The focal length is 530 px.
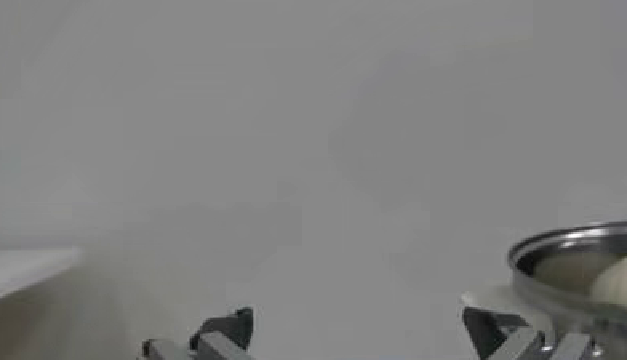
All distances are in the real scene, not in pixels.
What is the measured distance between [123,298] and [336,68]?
397 millimetres

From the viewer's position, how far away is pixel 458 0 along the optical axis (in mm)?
603

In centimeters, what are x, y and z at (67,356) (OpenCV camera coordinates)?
(-32.4, 23.2, 69.7)

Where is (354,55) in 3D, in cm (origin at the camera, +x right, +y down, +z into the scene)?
(4.9, -14.6, 62.1)

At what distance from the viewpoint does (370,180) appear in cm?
63.6

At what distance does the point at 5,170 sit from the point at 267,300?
0.37 meters

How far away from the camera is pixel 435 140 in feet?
2.04

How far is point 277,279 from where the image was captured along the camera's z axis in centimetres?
66.1

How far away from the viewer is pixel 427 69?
615 mm

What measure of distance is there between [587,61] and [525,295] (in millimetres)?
371

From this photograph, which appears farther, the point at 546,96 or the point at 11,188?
the point at 11,188

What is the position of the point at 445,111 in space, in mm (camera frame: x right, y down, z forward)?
(156, -81, 618)

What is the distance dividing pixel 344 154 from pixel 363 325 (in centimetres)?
21.8

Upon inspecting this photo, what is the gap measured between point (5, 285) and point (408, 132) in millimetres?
456

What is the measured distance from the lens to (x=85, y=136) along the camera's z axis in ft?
2.17

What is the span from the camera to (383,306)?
0.66 m

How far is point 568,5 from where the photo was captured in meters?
0.59

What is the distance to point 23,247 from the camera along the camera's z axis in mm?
680

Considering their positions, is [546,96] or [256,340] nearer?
[546,96]

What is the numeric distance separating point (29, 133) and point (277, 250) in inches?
13.46
